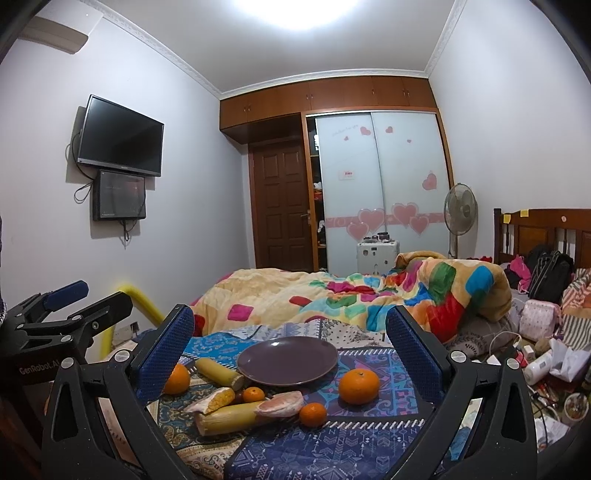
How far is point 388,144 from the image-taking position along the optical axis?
203.5 cm

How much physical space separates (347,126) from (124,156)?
208.5 centimetres

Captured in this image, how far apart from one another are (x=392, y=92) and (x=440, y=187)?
116.7 cm

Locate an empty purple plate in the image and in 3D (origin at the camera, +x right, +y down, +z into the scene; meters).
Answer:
(287, 357), at (-0.003, 0.232, 0.432)

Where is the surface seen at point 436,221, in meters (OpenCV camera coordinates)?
(1.496, -0.242, 1.970)

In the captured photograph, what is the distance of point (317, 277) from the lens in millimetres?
1210

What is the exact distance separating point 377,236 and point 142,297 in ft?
6.409

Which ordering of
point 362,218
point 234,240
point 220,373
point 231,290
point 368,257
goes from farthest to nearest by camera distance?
1. point 234,240
2. point 362,218
3. point 368,257
4. point 231,290
5. point 220,373

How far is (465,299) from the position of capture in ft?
1.732

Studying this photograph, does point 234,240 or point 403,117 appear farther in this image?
point 234,240

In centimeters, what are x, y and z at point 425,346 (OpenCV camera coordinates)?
(5.6, 4.1, 7.4)

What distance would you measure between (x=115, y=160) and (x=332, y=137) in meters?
2.016

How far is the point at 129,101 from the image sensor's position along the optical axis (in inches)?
43.41

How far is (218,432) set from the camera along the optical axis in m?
0.200

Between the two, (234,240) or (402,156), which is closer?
(402,156)

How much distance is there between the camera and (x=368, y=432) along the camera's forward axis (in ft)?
0.671

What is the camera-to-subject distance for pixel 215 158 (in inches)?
93.69

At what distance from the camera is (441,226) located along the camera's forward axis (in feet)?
6.406
